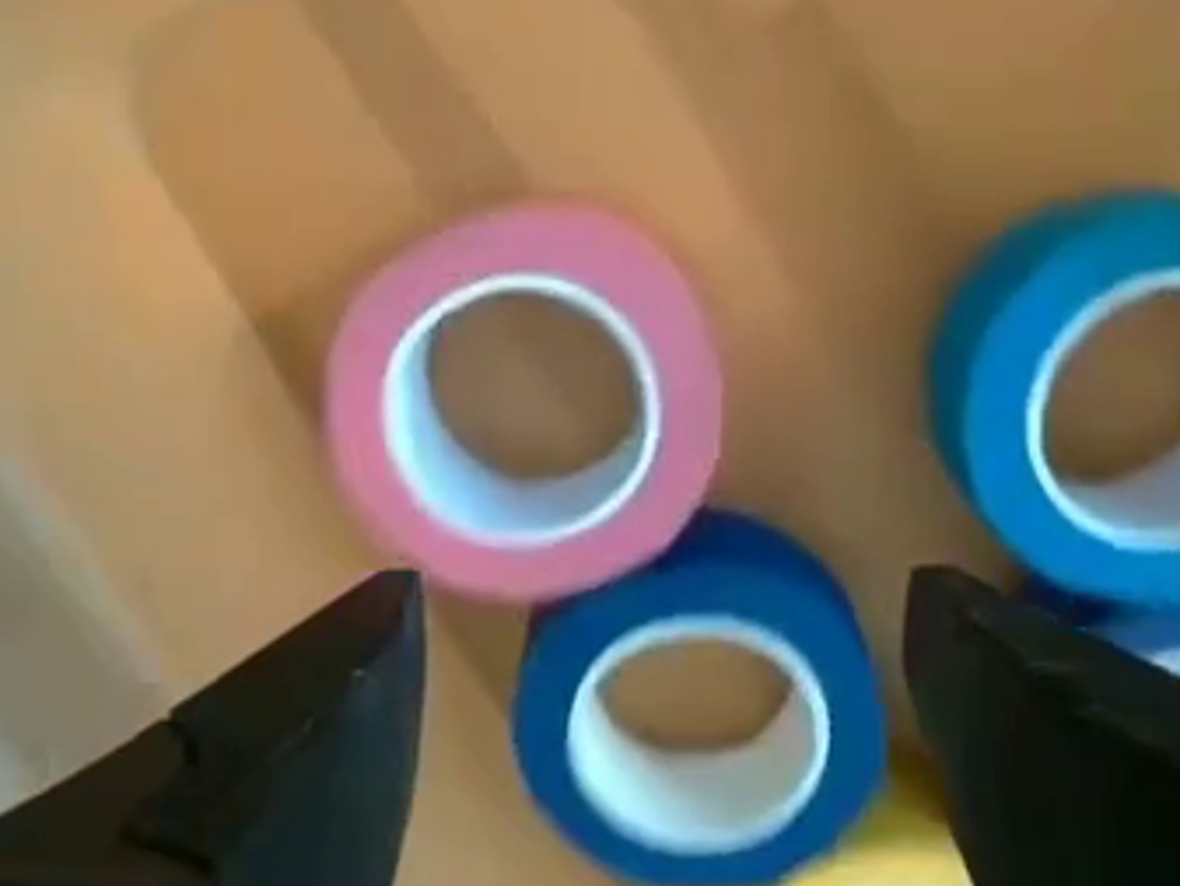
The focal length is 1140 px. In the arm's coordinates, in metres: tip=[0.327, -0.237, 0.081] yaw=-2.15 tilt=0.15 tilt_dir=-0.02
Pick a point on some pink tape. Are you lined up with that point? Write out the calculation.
Pink tape: at (509, 537)
Spot straight below the gripper: (672, 443)
Gap right in the picture ≈ -0.025 m
Gap up in the picture ≈ -0.015 m
Picture right, in the arm's axes = (cos(yaw), sin(yaw)) = (cos(-2.15), sin(-2.15)) = (-0.547, -0.837)
Picture up, in the arm's axes = (-sin(yaw), cos(yaw)) = (0.837, -0.547)
Move = gap right × picture right + gap up × picture up = -0.025 × (-0.547, -0.837) + (-0.015) × (0.837, -0.547) = (0.001, 0.029) m
New position = tip + move = (0.327, -0.237) + (0.001, 0.029) = (0.328, -0.208) m
Length of the move = √(0.001² + 0.029²) = 0.029 m
Lined up (within 0.02 m)? 0.029 ≥ 0.02, so no
